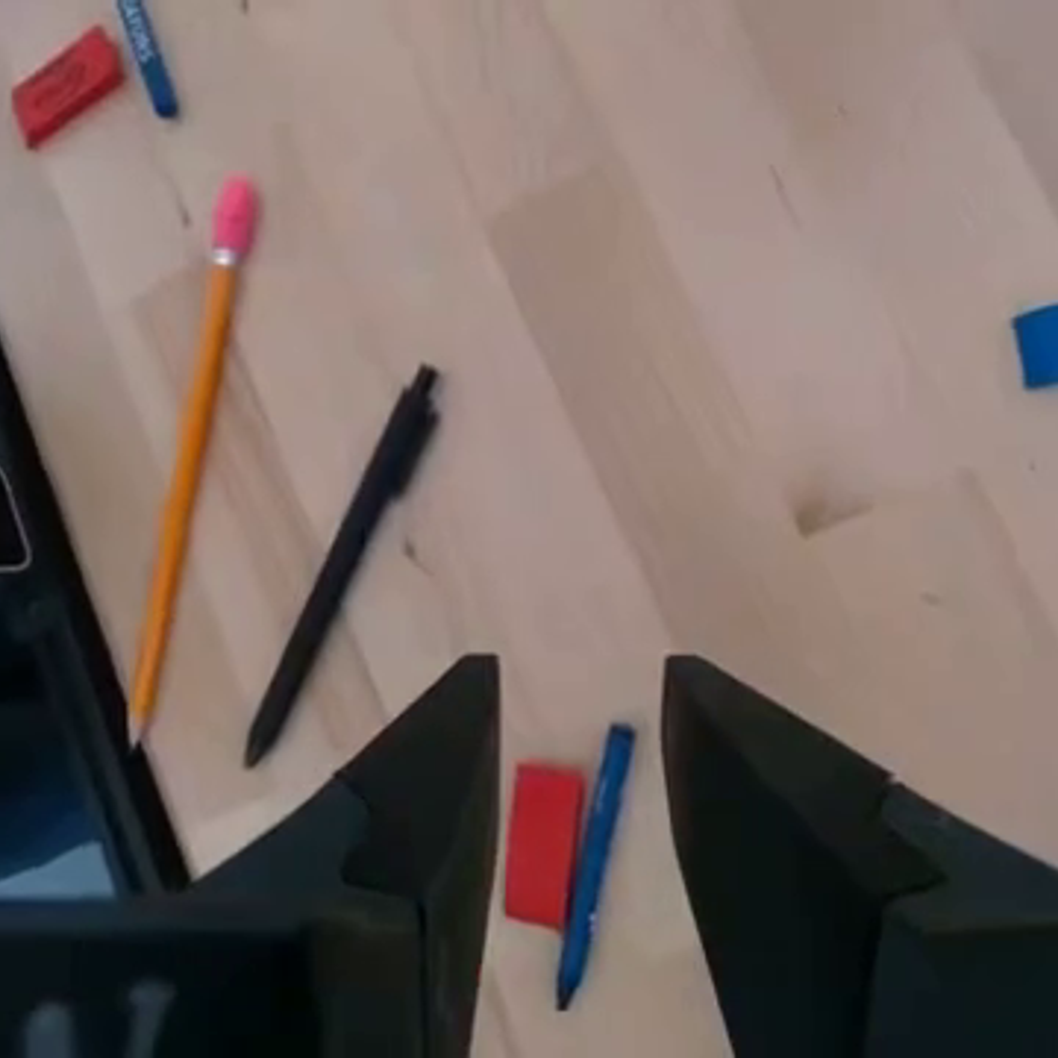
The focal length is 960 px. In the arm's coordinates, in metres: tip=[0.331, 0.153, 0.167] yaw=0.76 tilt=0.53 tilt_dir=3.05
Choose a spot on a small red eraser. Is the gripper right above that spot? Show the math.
Small red eraser: pixel (548, 789)
Where the gripper would land: (760, 607)
Offset right in the picture ≈ -0.062 m
Offset up in the picture ≈ -0.056 m
Picture right, in the arm's axes = (cos(yaw), sin(yaw)) = (cos(0.76), sin(0.76)) = (0.725, 0.689)
Picture up, in the arm's axes = (-sin(yaw), cos(yaw)) = (-0.689, 0.725)
Move = offset right * picture right + offset up * picture up = -0.062 * (0.725, 0.689) + (-0.056) * (-0.689, 0.725) = (-0.006, -0.083) m
Target = tip + move = (0.331, 0.153) + (-0.006, -0.083) = (0.325, 0.070) m
Distance to move = sqrt((-0.006)^2 + (-0.083)^2) = 0.083 m
Lined up (within 0.02 m)? 0.083 >= 0.02, so no
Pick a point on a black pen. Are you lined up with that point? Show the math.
Black pen: pixel (409, 421)
Where the gripper would land: (760, 607)
Offset right in the picture ≈ -0.106 m
Offset up in the picture ≈ 0.055 m
Picture right, in the arm's axes = (cos(yaw), sin(yaw)) = (cos(0.76), sin(0.76)) = (0.725, 0.689)
Picture up, in the arm's axes = (-sin(yaw), cos(yaw)) = (-0.689, 0.725)
Move = offset right * picture right + offset up * picture up = -0.106 * (0.725, 0.689) + 0.055 * (-0.689, 0.725) = (-0.115, -0.033) m
Target = tip + move = (0.331, 0.153) + (-0.115, -0.033) = (0.216, 0.120) m
Distance to move = sqrt((-0.115)^2 + (-0.033)^2) = 0.120 m
Lined up (within 0.02 m)? 0.120 >= 0.02, so no
